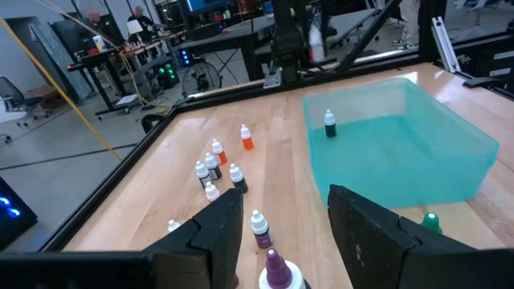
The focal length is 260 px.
tool-frame up/down offset to the purple-topped bottle at pixel <276, 269> (m) = 0.058 down
the purple-topped bottle at pixel <276, 269> forward separation from the jaw tips along the gripper's axis (m) = 0.016
